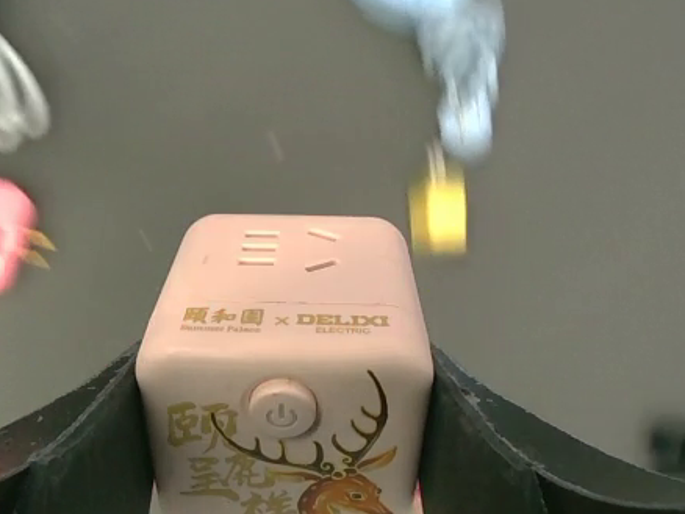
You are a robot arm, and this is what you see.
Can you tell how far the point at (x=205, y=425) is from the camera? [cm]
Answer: 11.8
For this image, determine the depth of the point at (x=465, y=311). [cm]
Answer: 43.9
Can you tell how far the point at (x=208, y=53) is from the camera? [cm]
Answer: 41.2
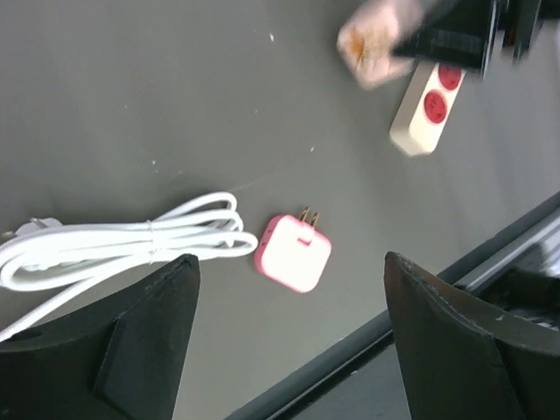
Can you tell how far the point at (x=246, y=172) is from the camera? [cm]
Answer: 34.1
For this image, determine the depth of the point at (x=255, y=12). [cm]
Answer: 34.0
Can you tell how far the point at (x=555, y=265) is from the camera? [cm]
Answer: 60.8
